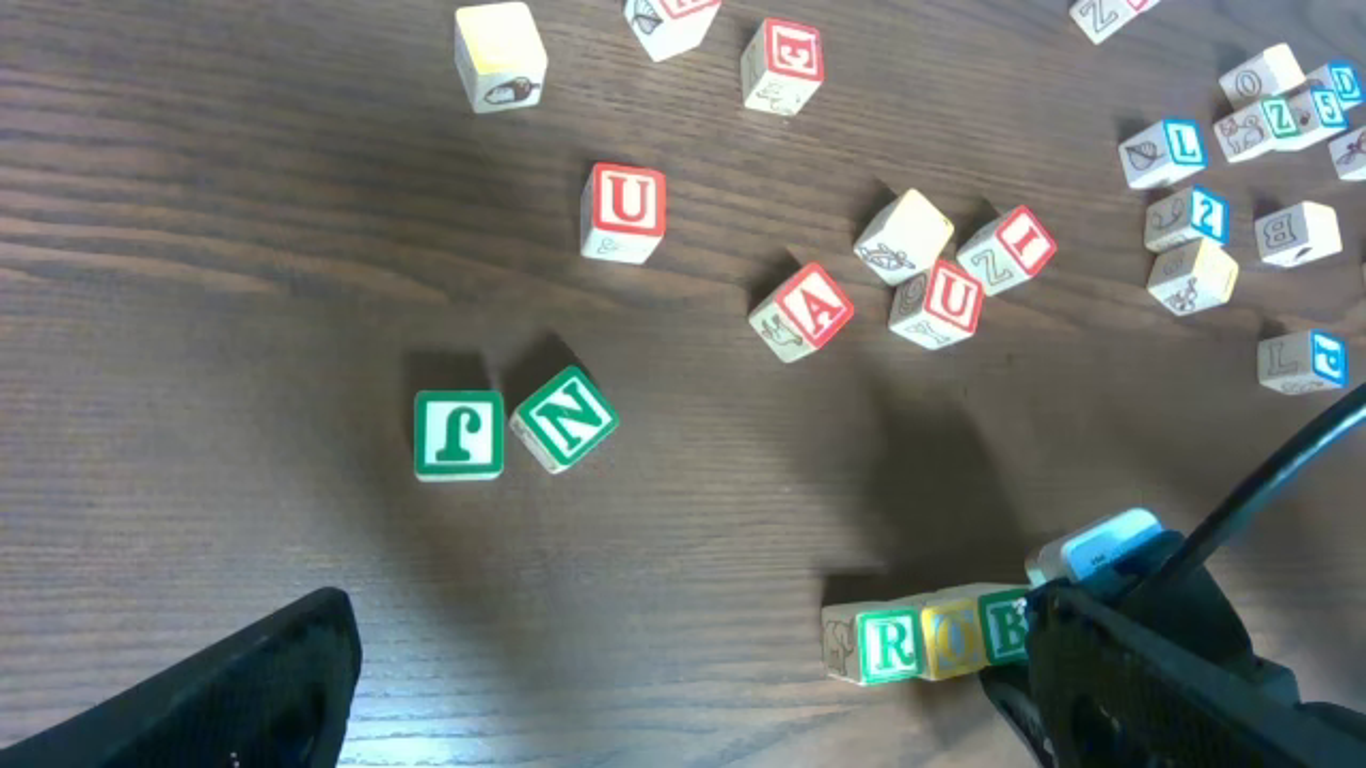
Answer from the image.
The vertical direction in the picture that takes the red-lettered cube at (x=624, y=205) to the green block at (x=457, y=417) is down.
For it to be horizontally centred in the picture, the green block at (x=457, y=417) would have to travel to the right.
